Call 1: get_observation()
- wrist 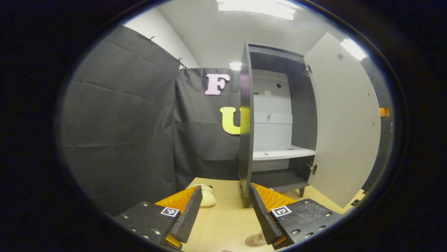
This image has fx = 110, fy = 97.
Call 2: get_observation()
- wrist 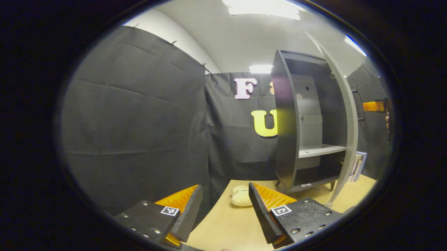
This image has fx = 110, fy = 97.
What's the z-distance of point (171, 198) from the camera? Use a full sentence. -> The depth of point (171, 198) is 0.087m.
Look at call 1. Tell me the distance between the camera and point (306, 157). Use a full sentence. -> Point (306, 157) sits 0.272m from the camera.
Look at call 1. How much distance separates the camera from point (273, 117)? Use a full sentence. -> The distance between the lens and point (273, 117) is 0.398m.
